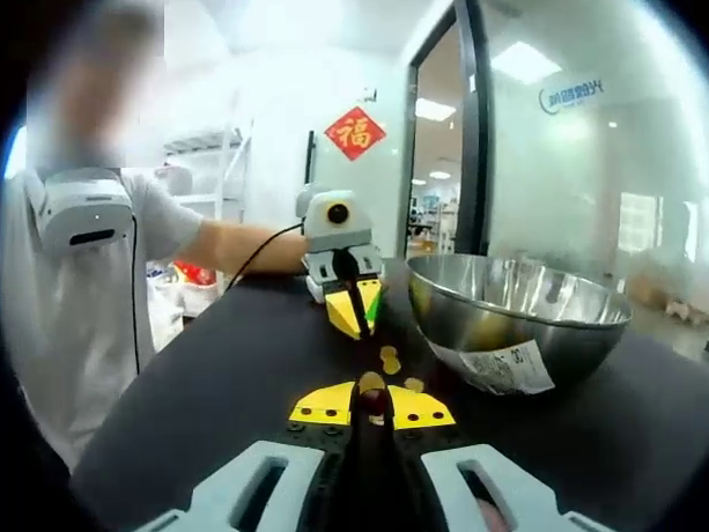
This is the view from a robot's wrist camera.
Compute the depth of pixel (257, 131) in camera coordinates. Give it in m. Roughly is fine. 1.7 m
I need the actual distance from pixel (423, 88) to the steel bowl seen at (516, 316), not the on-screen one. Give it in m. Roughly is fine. 2.1 m
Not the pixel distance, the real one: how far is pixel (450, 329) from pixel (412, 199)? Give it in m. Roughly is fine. 1.8 m
